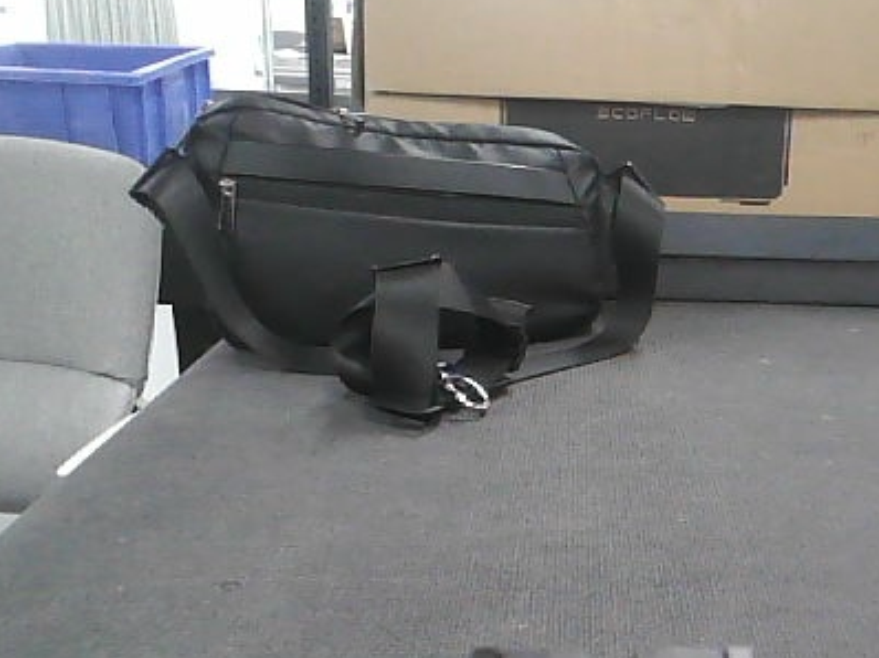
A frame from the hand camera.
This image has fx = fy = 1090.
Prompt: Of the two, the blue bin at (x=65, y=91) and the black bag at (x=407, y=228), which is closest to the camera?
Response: The black bag

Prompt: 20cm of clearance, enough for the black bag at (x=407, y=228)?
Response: No

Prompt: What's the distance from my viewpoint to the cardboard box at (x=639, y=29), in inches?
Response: 33.9in

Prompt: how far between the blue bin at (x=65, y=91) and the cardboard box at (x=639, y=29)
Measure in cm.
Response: 79.9cm

